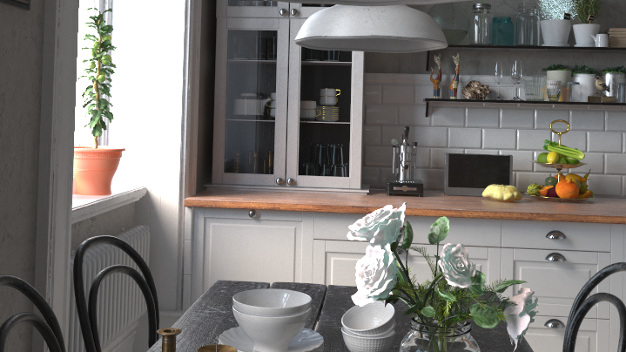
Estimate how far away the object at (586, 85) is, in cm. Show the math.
Opposite edges: (580, 64), (586, 101)
Real span ≈ 20.6 cm
Span in the image = sqrt((586 - 580)^2 + (101 - 64)^2) = 37 px
Focal length ≈ 770 px
Depth = focal length * real span / span in the image = 770 * 20.6 / 37 = 428.7 cm
